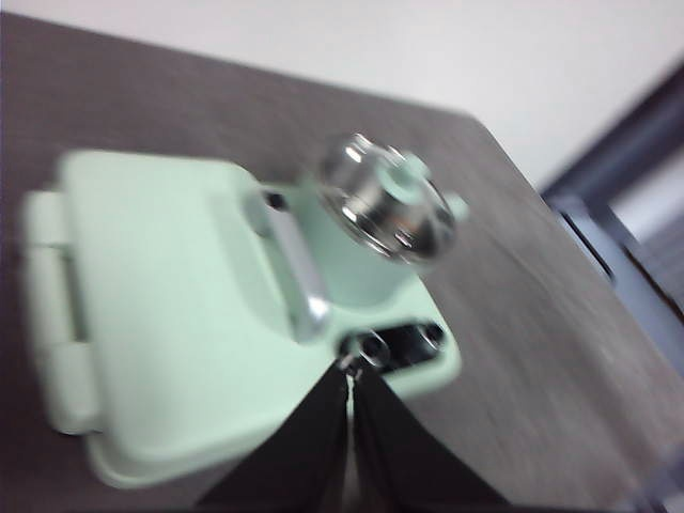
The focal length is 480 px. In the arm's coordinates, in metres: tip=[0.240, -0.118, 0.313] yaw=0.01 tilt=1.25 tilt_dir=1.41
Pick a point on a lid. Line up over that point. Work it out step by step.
Lid: at (376, 187)
Spot straight below the gripper: below the picture
Error right in the picture ≈ 0.087 m
Error up in the picture ≈ 0.305 m
Picture right, in the arm's axes = (cos(yaw), sin(yaw)) = (cos(0.01), sin(0.01)) = (1.000, 0.010)
Picture up, in the arm's axes = (-sin(yaw), cos(yaw)) = (-0.010, 1.000)
Move = error right × picture right + error up × picture up = 0.087 × (1.000, 0.010) + 0.305 × (-0.010, 1.000) = (0.084, 0.306) m
New position = tip + move = (0.240, -0.118) + (0.084, 0.306) = (0.324, 0.188) m
Length of the move = √(0.084² + 0.306²) = 0.317 m
Already lined up (within 0.02 m)? 0.317 ≥ 0.02, so no
